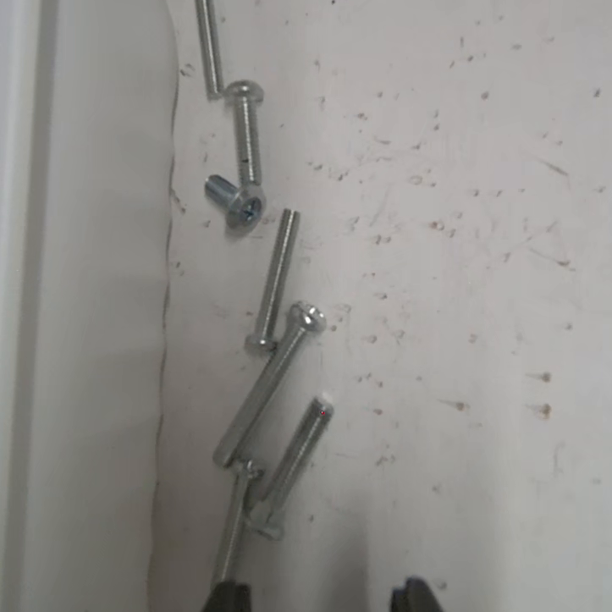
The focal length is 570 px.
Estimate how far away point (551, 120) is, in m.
0.126
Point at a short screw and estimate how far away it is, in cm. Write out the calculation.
Position in the image: (261, 341)
Edges: (258, 352), (297, 211)
Size in pixels = √((297 - 258)² + (352 - 211)²) = 146 px
Real size ≈ 3.4 cm
Depth = focal length × real size / size in pixels = 570 × 3.4 / 146 = 13.3 cm
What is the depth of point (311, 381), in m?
0.139
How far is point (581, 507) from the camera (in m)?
0.120
